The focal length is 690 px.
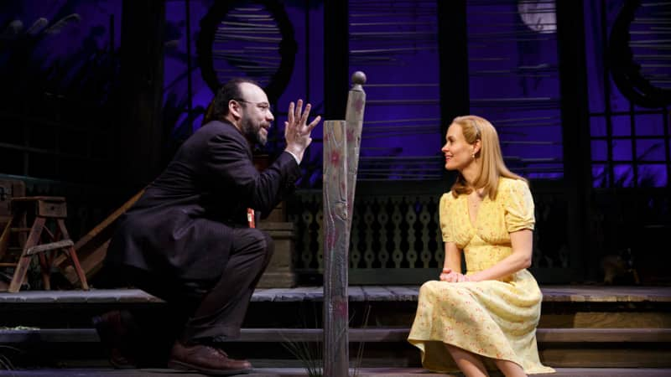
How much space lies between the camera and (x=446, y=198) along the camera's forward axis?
3.59 metres

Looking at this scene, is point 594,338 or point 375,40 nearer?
point 594,338

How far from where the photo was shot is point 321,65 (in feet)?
26.6

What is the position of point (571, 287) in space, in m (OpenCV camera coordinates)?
(1.94, 0.82, 5.70)

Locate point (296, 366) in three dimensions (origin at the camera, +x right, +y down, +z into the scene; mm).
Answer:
(-218, 997, 3883)

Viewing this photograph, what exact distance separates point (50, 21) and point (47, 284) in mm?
4214

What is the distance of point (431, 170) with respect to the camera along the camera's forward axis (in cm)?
682

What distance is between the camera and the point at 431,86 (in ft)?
22.9

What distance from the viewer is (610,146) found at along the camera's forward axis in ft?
24.5

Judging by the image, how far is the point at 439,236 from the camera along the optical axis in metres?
6.76

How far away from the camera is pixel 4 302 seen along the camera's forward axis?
168 inches

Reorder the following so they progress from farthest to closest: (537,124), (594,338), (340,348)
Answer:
(537,124)
(594,338)
(340,348)

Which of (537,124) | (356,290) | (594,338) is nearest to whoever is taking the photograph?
(594,338)

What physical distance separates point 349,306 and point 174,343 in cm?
136

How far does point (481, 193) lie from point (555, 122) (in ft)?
11.8

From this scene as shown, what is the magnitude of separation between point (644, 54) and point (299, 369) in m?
5.12

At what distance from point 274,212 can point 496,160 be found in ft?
9.89

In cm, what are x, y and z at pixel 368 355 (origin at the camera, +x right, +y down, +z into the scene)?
(18, 92, 383)

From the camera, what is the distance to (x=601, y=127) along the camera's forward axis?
7.70 meters

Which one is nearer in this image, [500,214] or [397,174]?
[500,214]

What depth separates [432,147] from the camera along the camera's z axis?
23.2ft

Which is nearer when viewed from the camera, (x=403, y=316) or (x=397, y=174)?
(x=403, y=316)

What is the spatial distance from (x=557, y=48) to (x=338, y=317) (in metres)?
4.71
